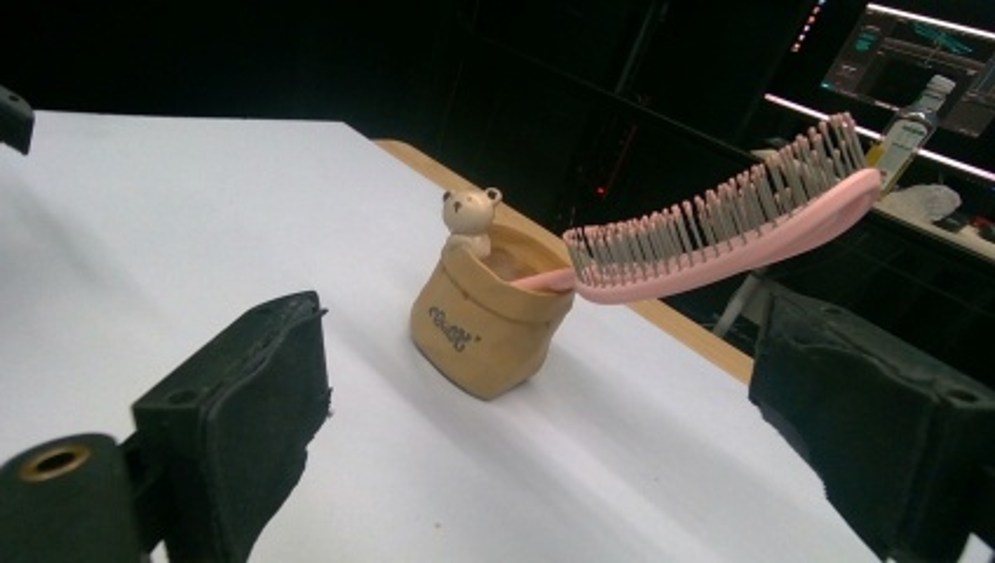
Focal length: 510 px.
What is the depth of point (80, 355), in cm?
22.9
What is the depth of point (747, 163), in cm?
100.5
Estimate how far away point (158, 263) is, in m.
0.30
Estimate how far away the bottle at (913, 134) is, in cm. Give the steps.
Real size ≈ 7.0 cm
Opposite edges: (893, 121), (924, 142)
Size in pixels = √((924 − 893)² + (142 − 121)²) = 37 px
Distance = focal length × real size / size in pixels = 510 × 7.0 / 37 = 96.5 cm
